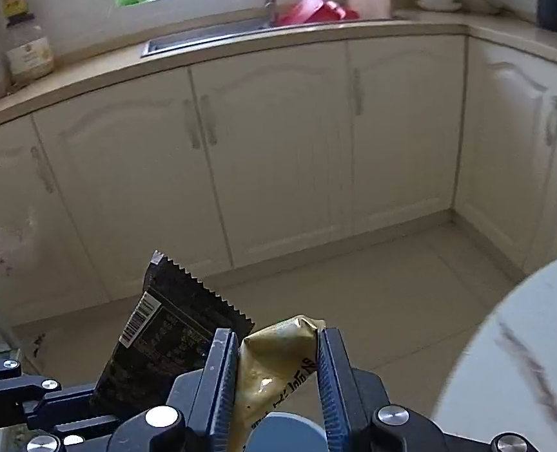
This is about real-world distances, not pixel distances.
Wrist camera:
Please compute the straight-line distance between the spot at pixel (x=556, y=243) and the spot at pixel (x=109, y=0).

167.5 cm

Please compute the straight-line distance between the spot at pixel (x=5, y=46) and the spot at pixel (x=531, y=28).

180.8 cm

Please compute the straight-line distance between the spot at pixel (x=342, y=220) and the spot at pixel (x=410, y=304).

35.6 cm

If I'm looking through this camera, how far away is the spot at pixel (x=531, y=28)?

103.3 cm

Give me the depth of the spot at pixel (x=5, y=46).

105.0 cm

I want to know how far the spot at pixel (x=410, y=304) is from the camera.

118.8 cm

